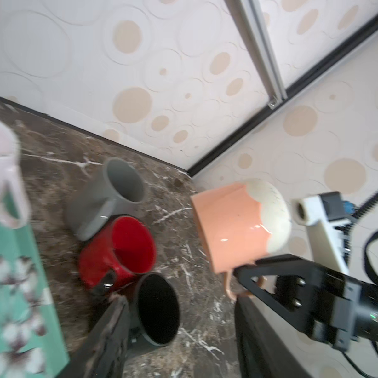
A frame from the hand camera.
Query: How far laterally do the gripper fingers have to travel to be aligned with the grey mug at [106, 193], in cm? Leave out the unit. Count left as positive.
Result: 10.0
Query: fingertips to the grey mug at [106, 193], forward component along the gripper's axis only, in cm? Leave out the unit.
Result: 20.1
